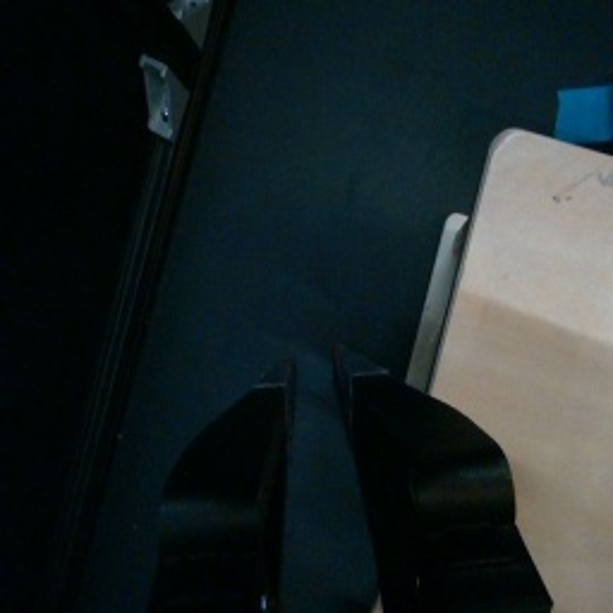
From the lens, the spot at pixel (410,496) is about 74 mm away.
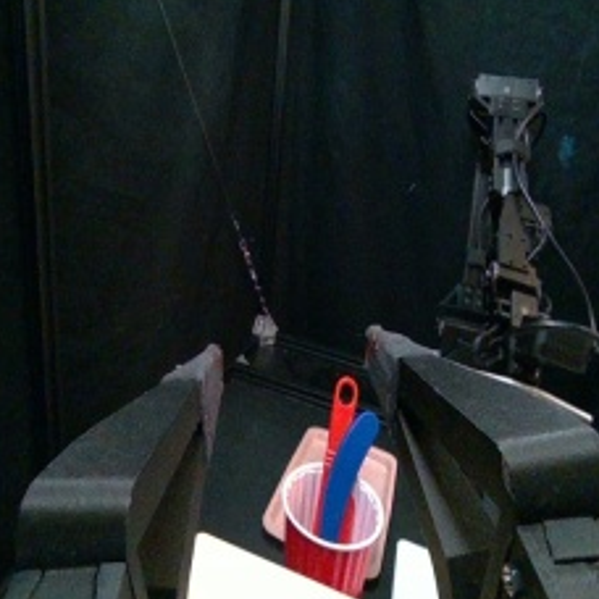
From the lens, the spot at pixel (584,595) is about 66 mm away.
